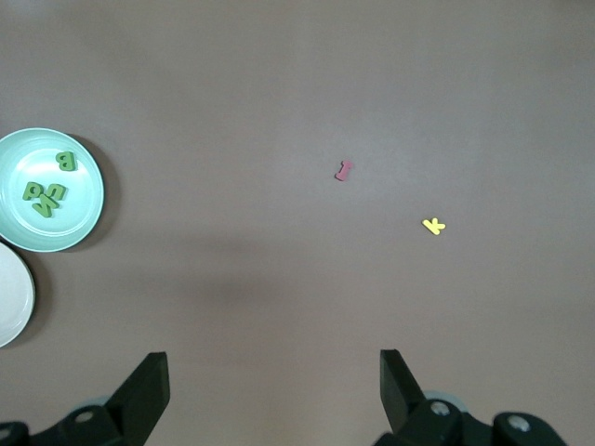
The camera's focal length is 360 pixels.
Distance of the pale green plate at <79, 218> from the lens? 59.1 centimetres
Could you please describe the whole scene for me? A pale green plate holding several green letters sits at the left of a plain greyish-brown surface, with part of a white round dish just below it. A small pink piece and a yellow letter lie separately on the surface to the right. Two black gripper fingers reach in from the bottom edge.
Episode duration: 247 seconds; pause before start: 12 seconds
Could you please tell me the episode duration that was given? 247 seconds
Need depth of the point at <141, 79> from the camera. 58.1 centimetres
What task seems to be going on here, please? A gripper appears to be sorting small coloured letters onto plates.
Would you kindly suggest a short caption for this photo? Colourful letters and plates below a gripper
